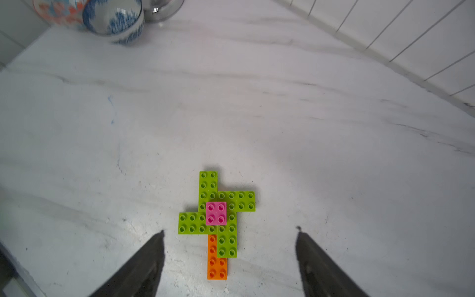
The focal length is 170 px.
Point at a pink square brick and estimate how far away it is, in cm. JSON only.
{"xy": [215, 207], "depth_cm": 26.1}
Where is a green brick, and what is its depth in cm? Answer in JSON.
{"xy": [208, 176], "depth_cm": 29.0}
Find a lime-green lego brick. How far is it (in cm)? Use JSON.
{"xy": [192, 221], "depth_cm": 27.4}
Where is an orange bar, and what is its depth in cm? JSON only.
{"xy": [216, 263], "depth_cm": 26.9}
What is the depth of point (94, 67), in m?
0.378
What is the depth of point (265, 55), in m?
0.385
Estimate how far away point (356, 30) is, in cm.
35.9
